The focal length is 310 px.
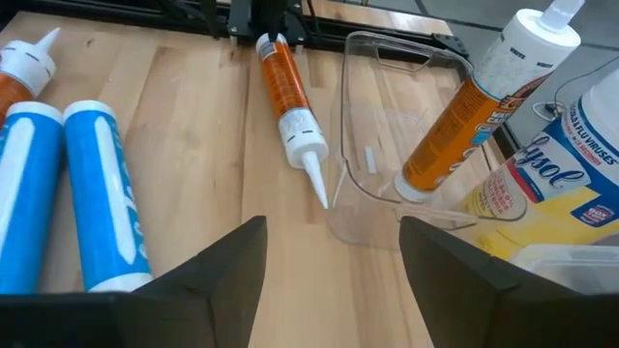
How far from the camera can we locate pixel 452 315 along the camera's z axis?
7.6 cm

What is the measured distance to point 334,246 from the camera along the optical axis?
0.338 m

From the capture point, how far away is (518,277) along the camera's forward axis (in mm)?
64

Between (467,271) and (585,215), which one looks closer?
(467,271)

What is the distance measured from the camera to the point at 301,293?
30.2 cm

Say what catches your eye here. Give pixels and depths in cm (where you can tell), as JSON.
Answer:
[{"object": "Lysol wipes", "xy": [560, 165], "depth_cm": 25.5}, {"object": "clear tray", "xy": [388, 115]}, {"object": "upright orange tube", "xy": [464, 115], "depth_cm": 27.9}]

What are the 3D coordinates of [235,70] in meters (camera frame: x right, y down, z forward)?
(-0.108, -0.160, 0.471)

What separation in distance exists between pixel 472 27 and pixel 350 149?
9.592ft

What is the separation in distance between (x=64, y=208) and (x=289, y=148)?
0.769ft

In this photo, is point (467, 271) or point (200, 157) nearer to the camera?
point (467, 271)

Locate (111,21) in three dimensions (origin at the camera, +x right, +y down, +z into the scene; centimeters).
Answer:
(-30.2, -23.8, 47.8)

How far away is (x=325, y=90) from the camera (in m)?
0.483

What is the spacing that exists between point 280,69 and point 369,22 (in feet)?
1.022

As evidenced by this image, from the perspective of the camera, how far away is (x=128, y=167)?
0.343 meters

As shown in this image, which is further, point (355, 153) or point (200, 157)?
point (355, 153)

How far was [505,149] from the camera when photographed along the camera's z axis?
1.565ft

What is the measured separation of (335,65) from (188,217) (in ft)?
1.150

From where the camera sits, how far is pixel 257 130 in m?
0.411
